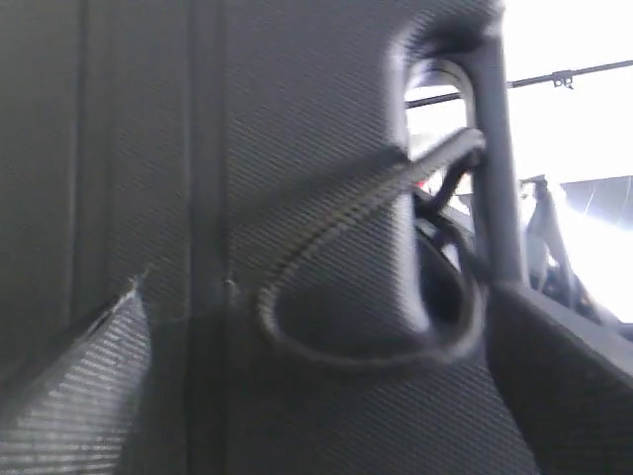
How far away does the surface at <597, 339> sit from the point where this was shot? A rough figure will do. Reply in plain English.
Depth: 9 cm.

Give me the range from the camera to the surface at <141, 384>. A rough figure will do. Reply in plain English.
Somewhere near 12 cm.

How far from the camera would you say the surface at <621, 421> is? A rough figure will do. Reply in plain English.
The surface at <621, 421> sits about 7 cm away.

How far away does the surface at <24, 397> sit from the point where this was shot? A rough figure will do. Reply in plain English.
I'd estimate 7 cm.

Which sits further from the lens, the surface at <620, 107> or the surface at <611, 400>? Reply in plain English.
It would be the surface at <620, 107>.

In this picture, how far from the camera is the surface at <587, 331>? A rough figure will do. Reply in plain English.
Maybe 9 cm.

